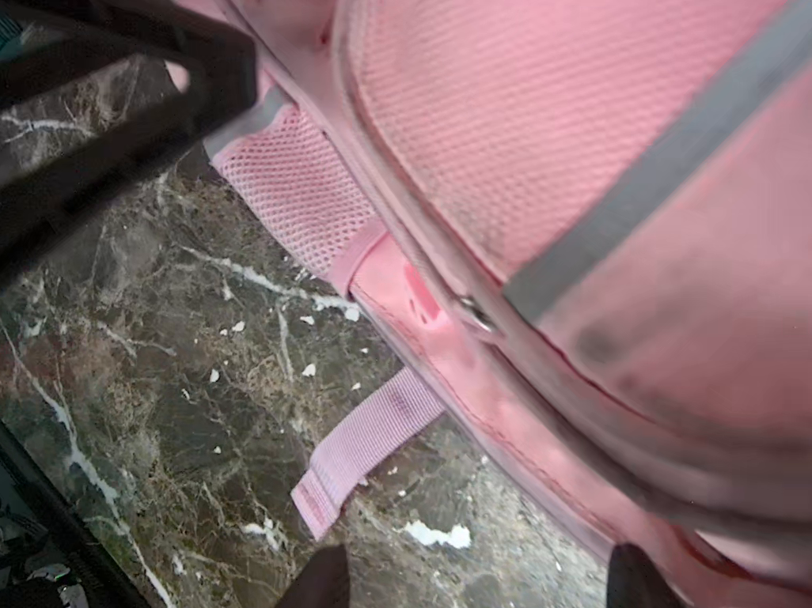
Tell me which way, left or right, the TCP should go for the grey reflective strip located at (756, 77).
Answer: right
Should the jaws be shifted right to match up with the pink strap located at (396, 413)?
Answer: no
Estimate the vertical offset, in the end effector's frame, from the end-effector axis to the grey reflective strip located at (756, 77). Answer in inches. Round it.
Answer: 3 inches up
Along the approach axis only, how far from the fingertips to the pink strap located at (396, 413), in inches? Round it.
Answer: 5 inches
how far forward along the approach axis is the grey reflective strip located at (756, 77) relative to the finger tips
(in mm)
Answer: 30 millimetres
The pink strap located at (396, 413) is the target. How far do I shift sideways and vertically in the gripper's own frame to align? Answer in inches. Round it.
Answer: 1 inch left, 3 inches down
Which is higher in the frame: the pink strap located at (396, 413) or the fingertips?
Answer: the pink strap located at (396, 413)
